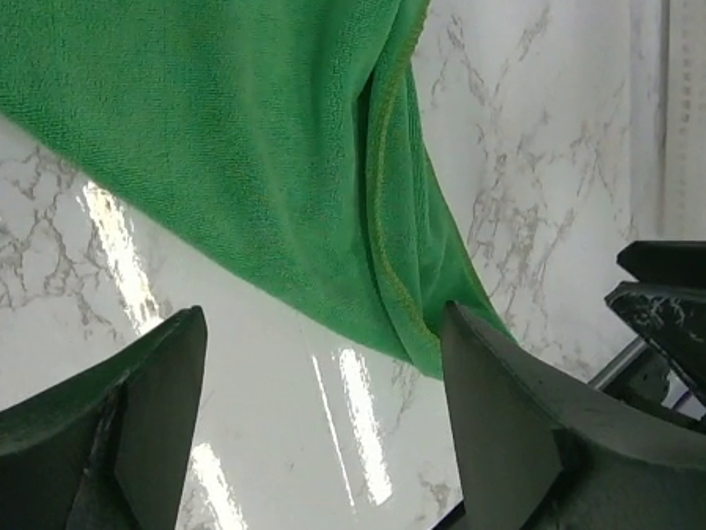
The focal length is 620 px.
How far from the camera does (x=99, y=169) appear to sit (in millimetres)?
212

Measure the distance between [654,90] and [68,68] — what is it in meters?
0.438

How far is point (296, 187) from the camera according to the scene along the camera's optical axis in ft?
0.888

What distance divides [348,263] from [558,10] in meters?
0.217

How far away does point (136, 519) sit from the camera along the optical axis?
0.096 m

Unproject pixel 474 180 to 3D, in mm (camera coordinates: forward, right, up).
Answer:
(363, 70, 50)

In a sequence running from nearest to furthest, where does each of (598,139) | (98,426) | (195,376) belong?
1. (98,426)
2. (195,376)
3. (598,139)

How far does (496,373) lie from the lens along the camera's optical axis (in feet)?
0.337

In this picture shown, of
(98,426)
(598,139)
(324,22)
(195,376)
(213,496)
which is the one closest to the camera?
(98,426)

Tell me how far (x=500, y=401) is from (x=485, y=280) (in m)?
0.302

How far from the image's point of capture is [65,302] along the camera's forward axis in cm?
22.6

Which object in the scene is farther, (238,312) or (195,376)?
(238,312)

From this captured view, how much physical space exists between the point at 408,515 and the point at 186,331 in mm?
323

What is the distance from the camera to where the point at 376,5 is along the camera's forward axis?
0.797 feet

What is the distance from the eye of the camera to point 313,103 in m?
0.261

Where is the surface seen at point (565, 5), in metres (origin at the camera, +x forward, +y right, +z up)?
(0.379, 0.131, 0.160)

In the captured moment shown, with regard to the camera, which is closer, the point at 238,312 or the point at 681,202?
the point at 238,312

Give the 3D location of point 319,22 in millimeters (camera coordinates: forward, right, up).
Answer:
(248, -14, 99)

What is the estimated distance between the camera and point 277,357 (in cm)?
30.0

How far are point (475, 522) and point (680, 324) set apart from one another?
0.547ft

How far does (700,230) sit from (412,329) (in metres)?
0.317

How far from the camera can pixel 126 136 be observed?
0.216 meters

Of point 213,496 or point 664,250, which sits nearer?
point 664,250
